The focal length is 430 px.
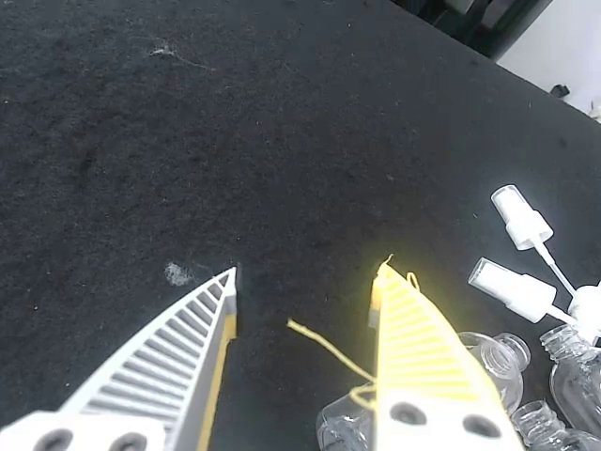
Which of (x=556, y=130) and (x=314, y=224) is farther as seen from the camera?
(x=556, y=130)

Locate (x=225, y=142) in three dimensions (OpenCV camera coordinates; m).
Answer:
(-0.037, -0.045, 0.254)

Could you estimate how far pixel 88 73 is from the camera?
249mm

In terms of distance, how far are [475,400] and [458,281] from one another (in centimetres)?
18.0

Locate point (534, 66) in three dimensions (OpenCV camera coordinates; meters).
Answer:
(0.968, -0.599, 1.684)

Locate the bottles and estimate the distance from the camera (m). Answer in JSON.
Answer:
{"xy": [498, 351], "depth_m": 0.204}

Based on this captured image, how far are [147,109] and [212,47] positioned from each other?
78 mm

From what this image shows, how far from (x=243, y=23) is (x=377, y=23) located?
0.132 metres

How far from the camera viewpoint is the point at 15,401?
0.158 meters

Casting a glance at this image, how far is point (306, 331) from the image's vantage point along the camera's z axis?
0.208 m

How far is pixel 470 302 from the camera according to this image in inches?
9.72

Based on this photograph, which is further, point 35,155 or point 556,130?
point 556,130

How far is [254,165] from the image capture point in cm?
25.2

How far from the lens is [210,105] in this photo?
266 millimetres

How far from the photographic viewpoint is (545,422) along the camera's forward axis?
200 millimetres

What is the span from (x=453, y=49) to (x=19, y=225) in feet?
1.251

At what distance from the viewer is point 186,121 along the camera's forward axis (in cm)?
25.3

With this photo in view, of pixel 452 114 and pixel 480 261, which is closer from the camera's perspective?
pixel 480 261
